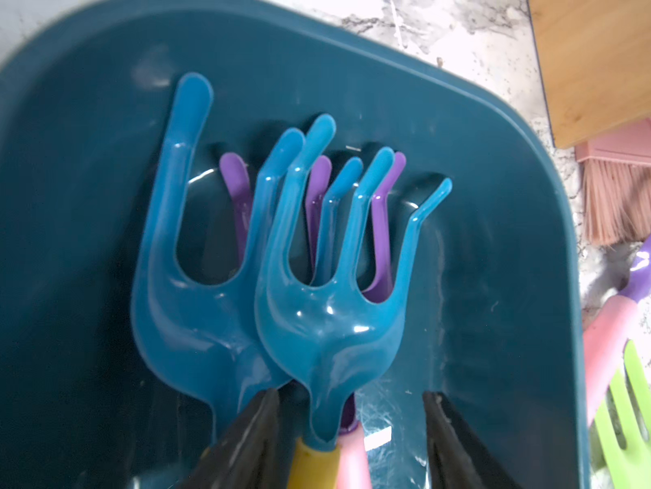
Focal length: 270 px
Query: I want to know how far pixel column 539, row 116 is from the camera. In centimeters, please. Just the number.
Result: 19
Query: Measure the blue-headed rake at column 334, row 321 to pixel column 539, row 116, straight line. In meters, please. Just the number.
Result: 0.22
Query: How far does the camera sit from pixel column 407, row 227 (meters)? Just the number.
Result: 0.13
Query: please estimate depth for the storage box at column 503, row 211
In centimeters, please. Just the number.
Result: 11
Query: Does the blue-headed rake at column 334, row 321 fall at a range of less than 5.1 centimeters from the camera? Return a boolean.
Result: false
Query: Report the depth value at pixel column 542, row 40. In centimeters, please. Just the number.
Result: 20
